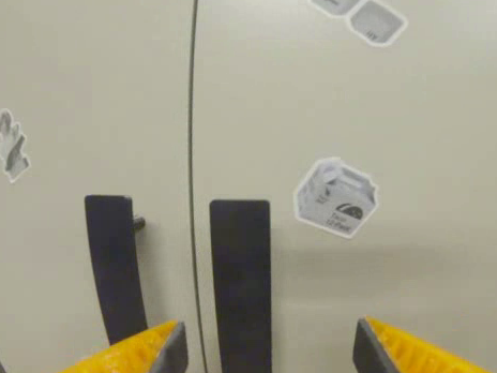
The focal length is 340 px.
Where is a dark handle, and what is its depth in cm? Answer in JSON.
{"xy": [242, 267], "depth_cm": 18.2}
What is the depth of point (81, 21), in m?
0.196
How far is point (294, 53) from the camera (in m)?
0.188
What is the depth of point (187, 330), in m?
0.218
